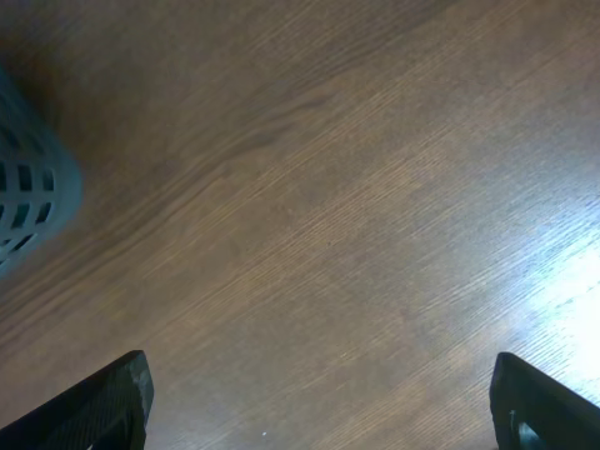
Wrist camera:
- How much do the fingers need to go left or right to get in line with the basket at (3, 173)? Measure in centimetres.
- left 19.6 cm
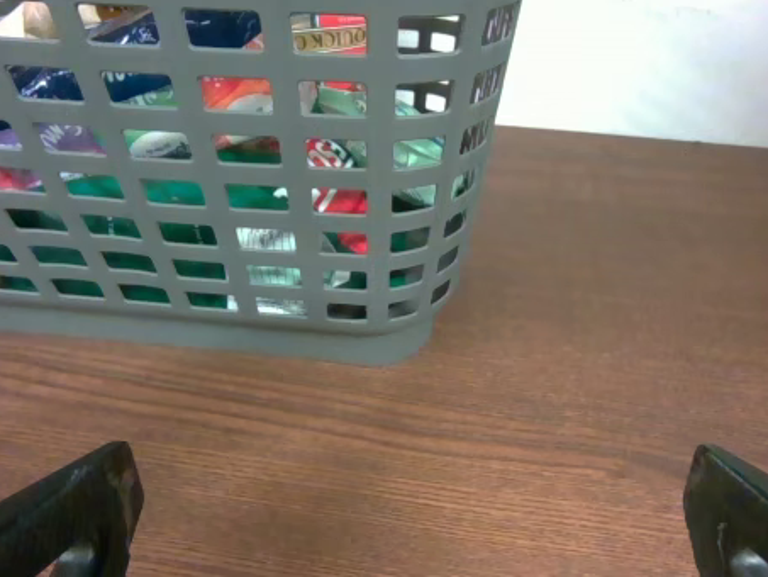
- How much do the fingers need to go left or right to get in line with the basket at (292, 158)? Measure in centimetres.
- left 4.8 cm
